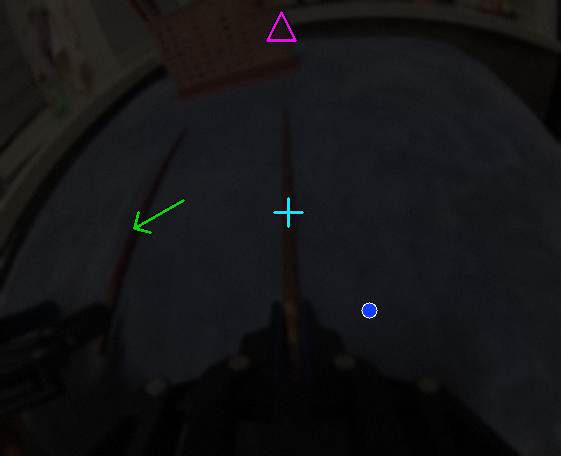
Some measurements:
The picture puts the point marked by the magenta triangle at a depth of 10.7 inches.
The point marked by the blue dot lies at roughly 4.6 inches from the camera.
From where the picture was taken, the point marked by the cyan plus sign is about 6.5 inches away.
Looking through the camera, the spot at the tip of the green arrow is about 7.4 inches away.
